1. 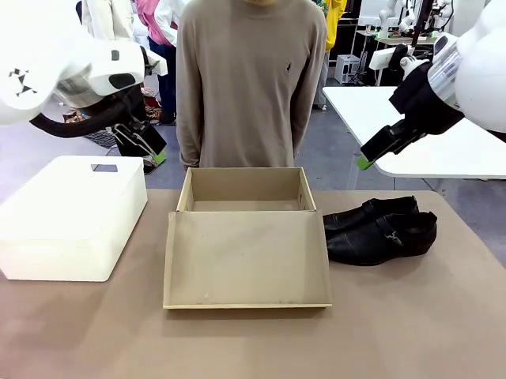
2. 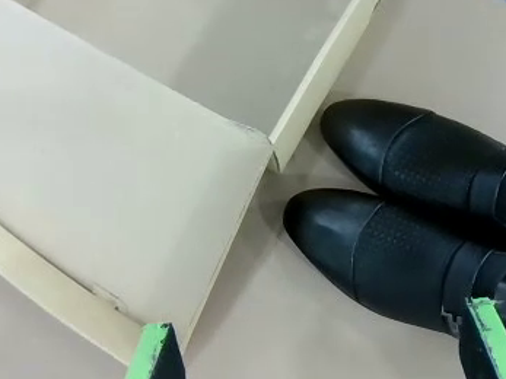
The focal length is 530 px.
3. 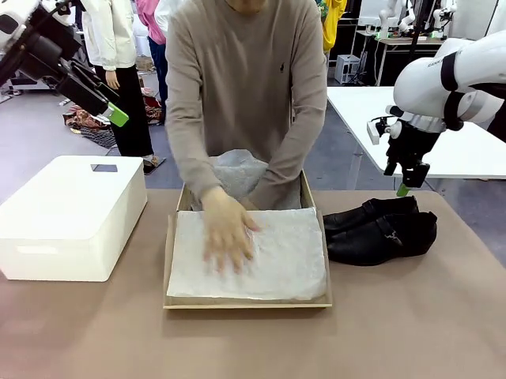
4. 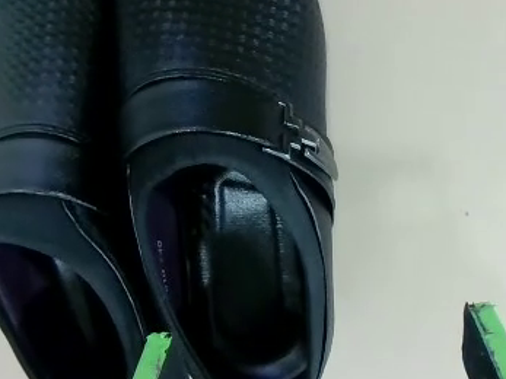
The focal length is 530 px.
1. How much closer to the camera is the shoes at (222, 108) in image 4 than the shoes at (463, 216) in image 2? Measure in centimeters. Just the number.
20.0
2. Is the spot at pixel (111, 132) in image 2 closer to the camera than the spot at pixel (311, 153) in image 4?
No
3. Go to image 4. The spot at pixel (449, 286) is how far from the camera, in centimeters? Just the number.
27.8
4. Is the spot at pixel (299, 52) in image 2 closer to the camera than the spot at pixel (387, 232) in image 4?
No
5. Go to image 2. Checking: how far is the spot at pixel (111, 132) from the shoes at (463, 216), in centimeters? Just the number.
26.9
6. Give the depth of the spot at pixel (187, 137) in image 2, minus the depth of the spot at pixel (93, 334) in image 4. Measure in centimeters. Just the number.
15.1
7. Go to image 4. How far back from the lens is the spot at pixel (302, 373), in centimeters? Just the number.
20.4
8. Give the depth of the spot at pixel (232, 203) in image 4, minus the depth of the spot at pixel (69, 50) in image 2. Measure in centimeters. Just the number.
-14.6
